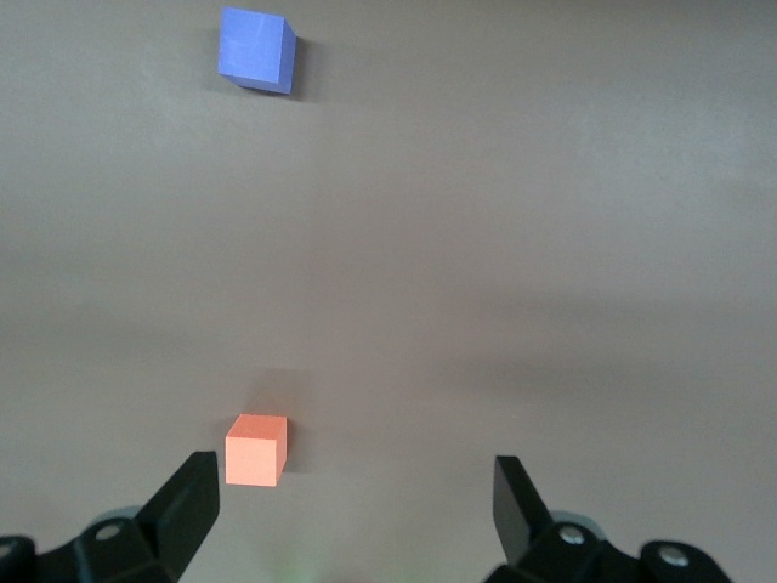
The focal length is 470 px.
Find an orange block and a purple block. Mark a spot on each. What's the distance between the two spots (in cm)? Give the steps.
Orange block: pixel (256, 451), depth ≈ 54.8 cm
Purple block: pixel (256, 49), depth ≈ 45.1 cm
Gap across the image ≈ 42.2 cm
Depth gap = 54.8 − 45.1 = 9.7 cm
Total distance = √(gap across the image² + depth gap²) = √(42.2² + 9.7²) = 43.3 cm
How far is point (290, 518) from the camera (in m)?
0.636
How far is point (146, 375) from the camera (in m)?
0.587
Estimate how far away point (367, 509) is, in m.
0.634
